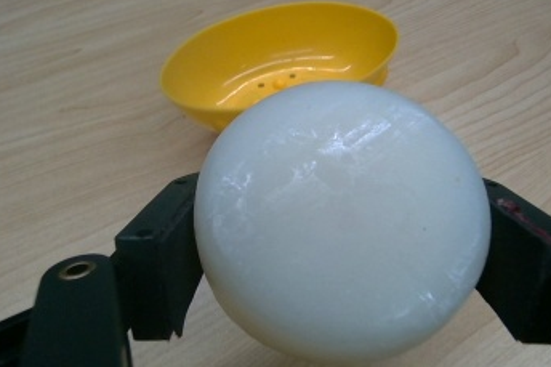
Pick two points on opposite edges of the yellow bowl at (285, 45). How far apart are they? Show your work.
Actual size ~ 12.5 cm
Edges: (166, 91), (392, 25)
Size in pixels = sqrt((392 - 166)**2 + (91 - 25)**2) = 235 px
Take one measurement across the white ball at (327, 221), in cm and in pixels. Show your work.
Actual size ~ 6.1 cm
Edges: (196, 221), (489, 221)
Size in pixels = 489 - 196 = 293 px
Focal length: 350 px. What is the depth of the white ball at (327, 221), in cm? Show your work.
Depth = focal length * actual size / size in pixels = 350 * 6.1 / 293 = 7.3 cm
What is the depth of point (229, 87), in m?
0.20
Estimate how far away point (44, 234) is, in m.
0.18
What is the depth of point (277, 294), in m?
0.07
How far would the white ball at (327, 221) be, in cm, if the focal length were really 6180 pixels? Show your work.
Depth = focal length * actual size / size in pixels = 6180 * 6.1 / 293 = 128.7 cm
